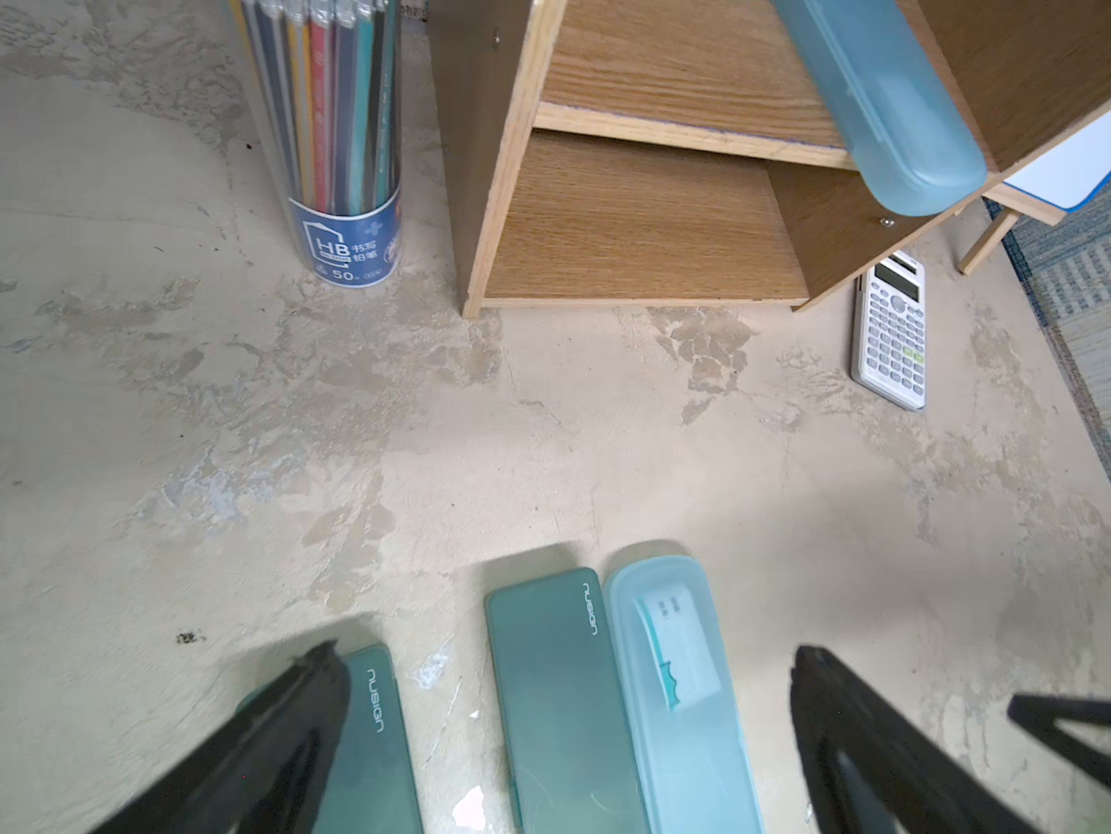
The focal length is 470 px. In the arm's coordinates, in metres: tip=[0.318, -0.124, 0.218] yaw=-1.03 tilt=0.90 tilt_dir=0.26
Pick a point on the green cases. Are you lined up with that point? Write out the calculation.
Green cases: pixel (562, 714)
Going straight down, the gripper lands at: (460, 627)
Error right in the picture ≈ 0.054 m
Error up in the picture ≈ -0.040 m
Picture right, in the arm's axes = (cos(yaw), sin(yaw)) = (cos(-1.03), sin(-1.03)) = (0.515, -0.857)
Picture up, in the arm's axes = (-sin(yaw), cos(yaw)) = (0.857, 0.515)
Move = error right · picture right + error up · picture up = 0.054 · (0.515, -0.857) + (-0.040) · (0.857, 0.515) = (-0.006, -0.067) m
Goal = tip + move = (0.318, -0.124) + (-0.006, -0.067) = (0.312, -0.191) m
Length of the move = √((-0.006)² + (-0.067)²) = 0.067 m
Lined up (within 0.02 m)? 0.067 ≥ 0.02, so no
